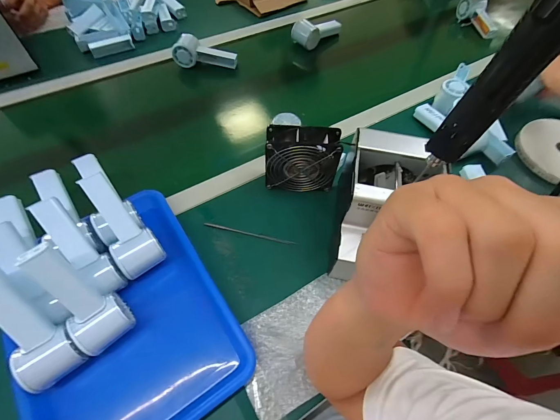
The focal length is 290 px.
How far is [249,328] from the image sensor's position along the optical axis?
1.336 feet

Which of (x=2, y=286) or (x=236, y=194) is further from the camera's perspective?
(x=236, y=194)

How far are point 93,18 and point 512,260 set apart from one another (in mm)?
1034

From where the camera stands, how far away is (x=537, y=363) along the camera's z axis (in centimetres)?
113.6

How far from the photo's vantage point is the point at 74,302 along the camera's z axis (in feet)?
1.154

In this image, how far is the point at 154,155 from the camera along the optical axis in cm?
78.0

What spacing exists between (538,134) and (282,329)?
2.149 feet

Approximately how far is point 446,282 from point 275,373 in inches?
13.48

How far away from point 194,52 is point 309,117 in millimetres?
831

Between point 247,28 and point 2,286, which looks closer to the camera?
point 2,286

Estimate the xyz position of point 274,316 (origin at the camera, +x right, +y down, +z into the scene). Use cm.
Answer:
(-0.7, 15.1, 41.7)

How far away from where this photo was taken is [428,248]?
108 mm

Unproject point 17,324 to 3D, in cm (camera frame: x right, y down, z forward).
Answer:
(-30.0, 13.1, 33.6)

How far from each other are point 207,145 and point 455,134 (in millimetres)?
694

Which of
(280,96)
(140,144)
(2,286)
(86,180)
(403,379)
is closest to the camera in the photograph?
(403,379)

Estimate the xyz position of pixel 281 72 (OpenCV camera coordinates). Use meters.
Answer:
(0.009, -0.657, 1.406)

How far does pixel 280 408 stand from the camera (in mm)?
363

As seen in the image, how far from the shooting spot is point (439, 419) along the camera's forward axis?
22.1 centimetres

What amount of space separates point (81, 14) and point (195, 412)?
979 millimetres

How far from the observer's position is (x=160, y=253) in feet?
1.406

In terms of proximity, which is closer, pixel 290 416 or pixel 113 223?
pixel 290 416

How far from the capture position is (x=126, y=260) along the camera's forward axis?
0.402 m

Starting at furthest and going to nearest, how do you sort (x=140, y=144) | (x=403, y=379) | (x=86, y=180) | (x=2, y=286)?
(x=140, y=144), (x=86, y=180), (x=2, y=286), (x=403, y=379)
